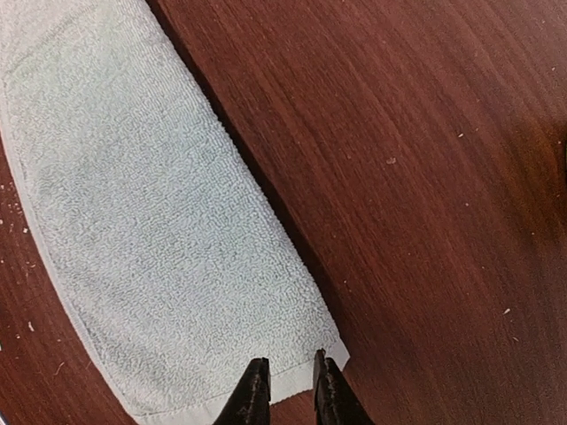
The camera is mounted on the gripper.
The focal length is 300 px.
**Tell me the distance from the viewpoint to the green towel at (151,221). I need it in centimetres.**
approx. 13.6 centimetres

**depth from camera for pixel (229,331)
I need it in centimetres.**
approx. 13.2 centimetres

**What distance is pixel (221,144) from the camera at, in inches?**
approx. 5.5 inches

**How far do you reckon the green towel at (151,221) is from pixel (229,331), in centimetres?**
approx. 6.5 centimetres

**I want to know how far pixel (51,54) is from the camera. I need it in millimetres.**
approx. 139 millimetres

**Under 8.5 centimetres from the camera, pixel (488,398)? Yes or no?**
no

